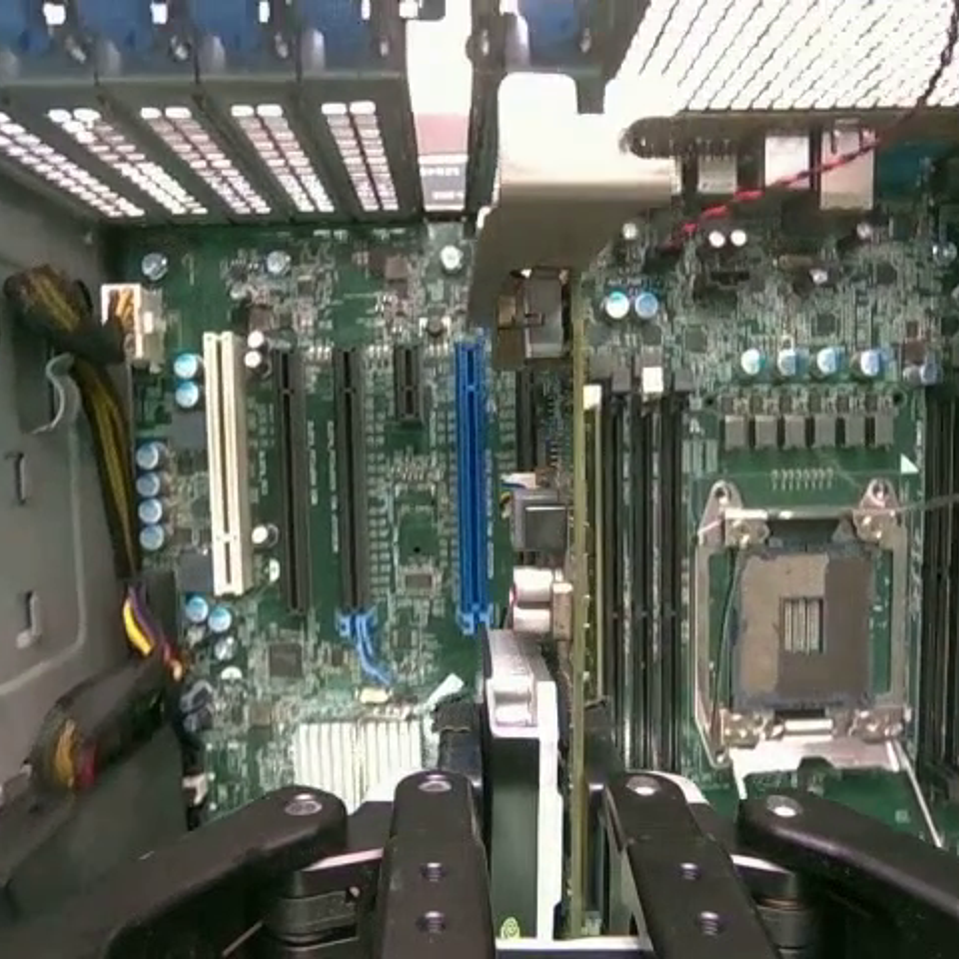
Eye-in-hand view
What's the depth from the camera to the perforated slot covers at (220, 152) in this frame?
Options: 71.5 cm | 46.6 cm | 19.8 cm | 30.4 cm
19.8 cm

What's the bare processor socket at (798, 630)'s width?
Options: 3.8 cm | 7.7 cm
7.7 cm

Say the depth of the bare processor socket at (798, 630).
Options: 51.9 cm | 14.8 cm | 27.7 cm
27.7 cm

